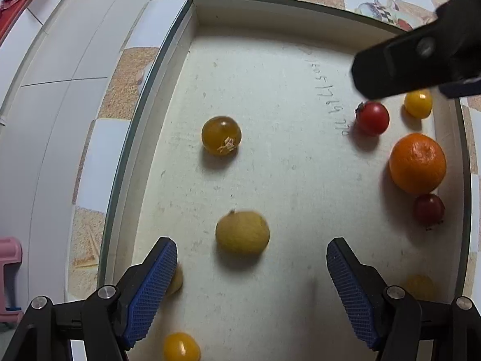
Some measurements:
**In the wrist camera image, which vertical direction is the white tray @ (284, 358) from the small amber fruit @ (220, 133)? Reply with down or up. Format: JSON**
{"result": "down"}

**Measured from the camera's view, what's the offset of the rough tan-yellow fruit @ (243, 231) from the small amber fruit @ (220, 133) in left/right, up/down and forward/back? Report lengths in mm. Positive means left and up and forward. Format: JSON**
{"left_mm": -13, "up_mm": -51, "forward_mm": -14}

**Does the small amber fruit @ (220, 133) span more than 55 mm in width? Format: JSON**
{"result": false}

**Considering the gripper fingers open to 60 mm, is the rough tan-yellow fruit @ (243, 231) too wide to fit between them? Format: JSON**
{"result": false}

